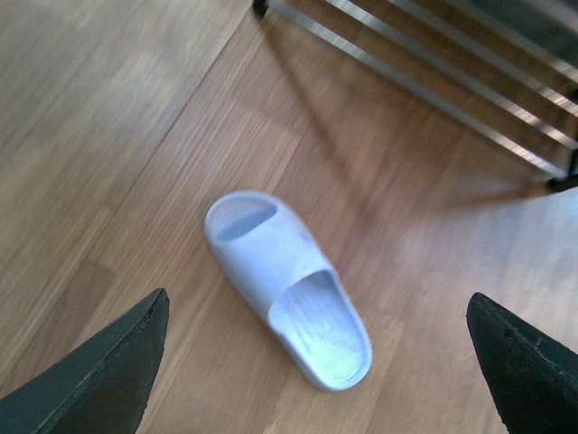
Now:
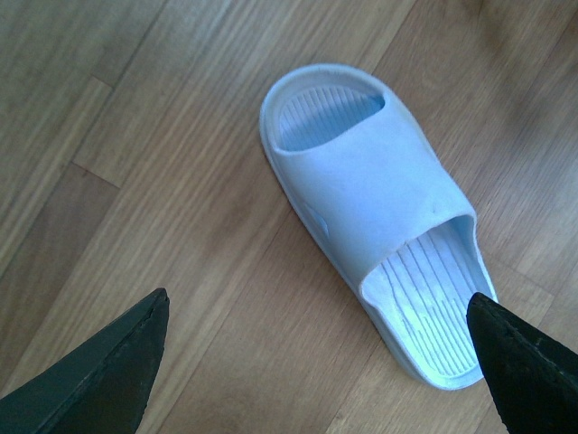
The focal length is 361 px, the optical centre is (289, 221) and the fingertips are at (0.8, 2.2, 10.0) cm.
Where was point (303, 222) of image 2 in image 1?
[234, 286]
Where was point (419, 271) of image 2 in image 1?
[312, 310]
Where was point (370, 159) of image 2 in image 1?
[267, 243]
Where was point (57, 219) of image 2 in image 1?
[74, 296]
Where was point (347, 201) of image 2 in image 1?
[255, 267]
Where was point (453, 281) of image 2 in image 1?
[335, 316]
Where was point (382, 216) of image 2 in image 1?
[275, 274]
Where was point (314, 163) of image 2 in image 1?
[236, 248]
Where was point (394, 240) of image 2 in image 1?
[281, 286]
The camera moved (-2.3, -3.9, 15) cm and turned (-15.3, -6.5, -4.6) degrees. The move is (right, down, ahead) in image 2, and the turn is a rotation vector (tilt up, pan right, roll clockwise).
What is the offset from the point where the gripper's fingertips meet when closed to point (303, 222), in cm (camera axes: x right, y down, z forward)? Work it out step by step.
In image 1: (234, 286)
Lens distortion: small
Without the rotation = (234, 286) rotated by (15.3, 6.5, 4.6) degrees = (275, 186)
Disparity in y = 186 - 222 = -36 px
Pixels from centre = 186 - 221 = -35 px
Depth = (focal length × move down - pixels from centre × move ahead) / disparity = (361 × (-3.9) - (-35) × 15) / (-36) = (-1407.9 - (-525)) / (-36) = -882.9 / (-36) = 24.5 cm
Right of the camera = (x - centre x) × depth / focal length = (303 - 289) × 24.5 / 361 = 1.0 cm
Down from the camera = (y - centre y) × depth / focal length = (222 - 221) × 24.5 / 361 = 0.1 cm
Offset = (right, down, depth) - fingertips = (1.0, 0.1, 24.5) - (0.8, 2.2, 10.0) = (0.2, -2.1, 14.5) cm
Would the fingertips close on that exact spot? no
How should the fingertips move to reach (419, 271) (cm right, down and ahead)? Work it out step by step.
In image 1: (312, 310)
Lens distortion: small
Without the rotation = (312, 310) rotated by (15.3, 6.5, 4.6) degrees = (349, 216)
Disparity in x = 349 - 419 = -70 px
Pixels from centre = 349 - 289 = 60 px
Depth = (focal length × move right - pixels from centre × move ahead) / disparity = (361 × (-2.3) - 60 × 15) / (-70) = (-830.3 - 900) / (-70) = -1730.3 / (-70) = 24.7 cm
Right of the camera = (x - centre x) × depth / focal length = (419 - 289) × 24.7 / 361 = 8.9 cm
Down from the camera = (y - centre y) × depth / focal length = (271 - 221) × 24.7 / 361 = 3.4 cm
Offset = (right, down, depth) - fingertips = (8.9, 3.4, 24.7) - (0.8, 2.2, 10.0) = (8.1, 1.2, 14.7) cm
Would the fingertips close on that exact spot? no
